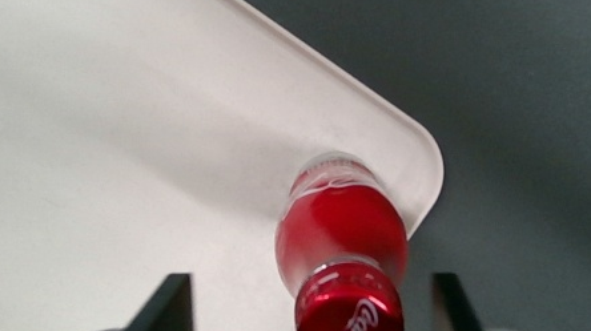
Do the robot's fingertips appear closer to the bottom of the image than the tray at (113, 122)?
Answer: Yes.
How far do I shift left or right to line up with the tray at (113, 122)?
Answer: 125 mm left.
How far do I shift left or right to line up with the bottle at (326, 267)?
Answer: 7 mm right.
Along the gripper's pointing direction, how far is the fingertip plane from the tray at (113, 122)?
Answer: Approx. 156 mm.
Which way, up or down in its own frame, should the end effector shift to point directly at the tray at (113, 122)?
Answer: Up.
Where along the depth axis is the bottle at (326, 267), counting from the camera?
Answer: Approx. 137 mm.
